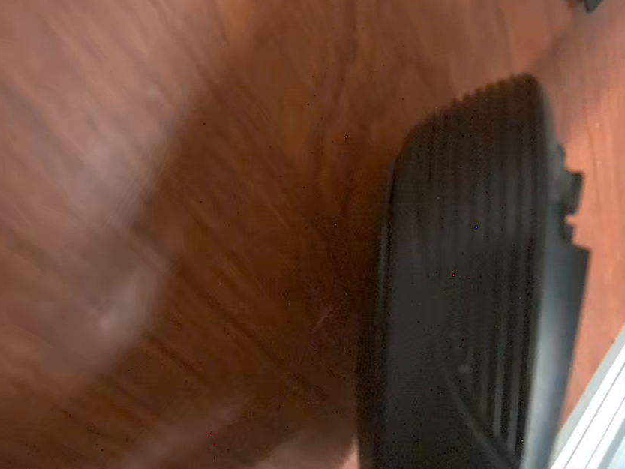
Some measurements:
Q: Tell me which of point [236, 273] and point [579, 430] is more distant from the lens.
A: point [579, 430]
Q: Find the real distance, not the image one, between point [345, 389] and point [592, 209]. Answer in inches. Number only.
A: 4.2
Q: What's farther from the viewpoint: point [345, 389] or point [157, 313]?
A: point [345, 389]
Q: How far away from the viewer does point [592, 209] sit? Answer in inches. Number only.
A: 6.2
